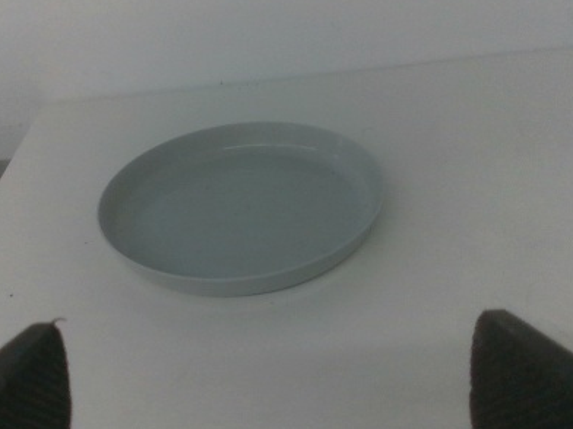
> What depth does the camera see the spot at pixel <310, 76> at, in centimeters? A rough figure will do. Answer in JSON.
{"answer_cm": 60}
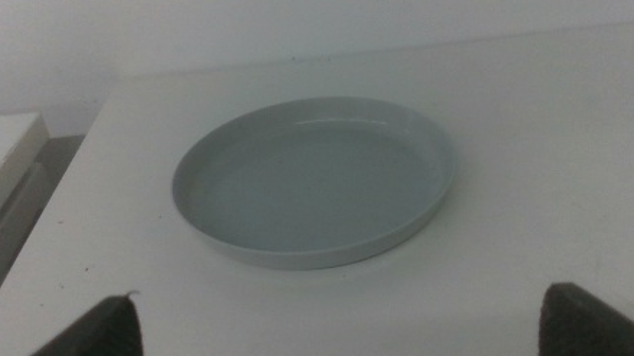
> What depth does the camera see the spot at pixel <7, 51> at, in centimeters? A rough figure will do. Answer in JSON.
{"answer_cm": 60}
